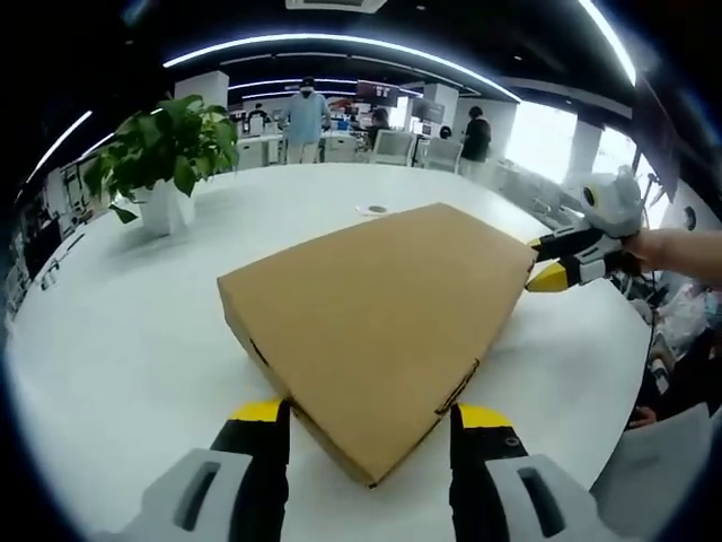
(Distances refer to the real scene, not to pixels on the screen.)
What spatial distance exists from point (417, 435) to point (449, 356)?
1.71 inches

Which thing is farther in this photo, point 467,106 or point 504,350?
point 467,106

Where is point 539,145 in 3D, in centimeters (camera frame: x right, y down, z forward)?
(318.3, -284.6, 298.8)

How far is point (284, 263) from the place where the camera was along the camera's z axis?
0.484 ft

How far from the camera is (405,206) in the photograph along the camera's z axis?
545mm

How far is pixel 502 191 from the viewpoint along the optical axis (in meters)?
3.771

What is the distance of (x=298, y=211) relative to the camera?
45.6 cm

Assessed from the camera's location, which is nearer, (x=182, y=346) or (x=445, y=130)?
(x=182, y=346)

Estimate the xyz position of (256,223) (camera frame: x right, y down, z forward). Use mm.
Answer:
(-224, -139, 407)

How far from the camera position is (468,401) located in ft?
0.623

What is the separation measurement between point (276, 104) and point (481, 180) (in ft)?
16.554

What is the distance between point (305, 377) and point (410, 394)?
0.149ft

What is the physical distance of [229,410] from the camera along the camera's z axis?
0.155 m

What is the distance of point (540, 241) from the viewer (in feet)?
0.801

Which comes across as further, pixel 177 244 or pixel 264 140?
pixel 264 140

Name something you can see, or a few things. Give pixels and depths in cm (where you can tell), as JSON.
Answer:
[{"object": "white table", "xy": [135, 339]}, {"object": "shoe box", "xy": [378, 328], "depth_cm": 12.0}, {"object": "potted plant", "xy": [164, 158]}]

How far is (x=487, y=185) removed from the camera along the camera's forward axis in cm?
322.9

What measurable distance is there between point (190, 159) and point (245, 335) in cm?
41.9
